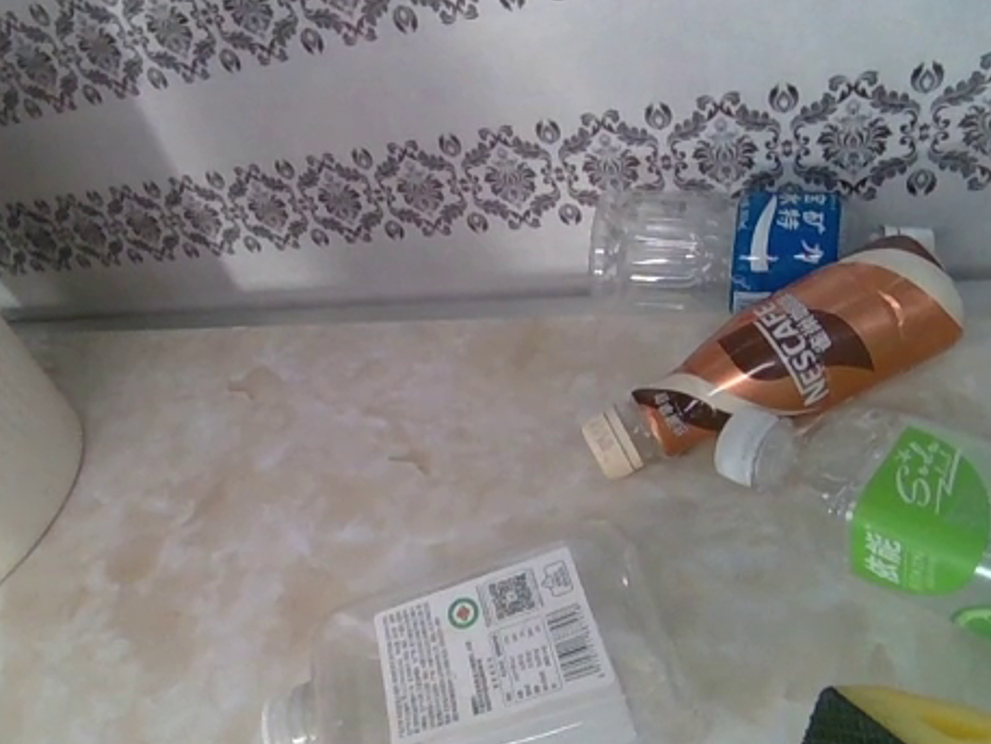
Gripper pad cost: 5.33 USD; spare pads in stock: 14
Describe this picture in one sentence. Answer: Four plastic bottles with different labels lie on their sides on a beige marbled surface in front of a patterned grey and white backdrop.
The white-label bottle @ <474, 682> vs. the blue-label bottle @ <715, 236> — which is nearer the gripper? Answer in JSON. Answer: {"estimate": "white-label bottle"}
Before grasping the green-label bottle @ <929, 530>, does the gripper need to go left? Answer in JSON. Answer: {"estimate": false}
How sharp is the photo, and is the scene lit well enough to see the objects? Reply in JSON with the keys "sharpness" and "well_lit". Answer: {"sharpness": "slightly soft", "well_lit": true}
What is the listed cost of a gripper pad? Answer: 5.33 USD
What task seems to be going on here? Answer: It looks like picking up or sorting plastic bottles, though nothing is clearly being held.
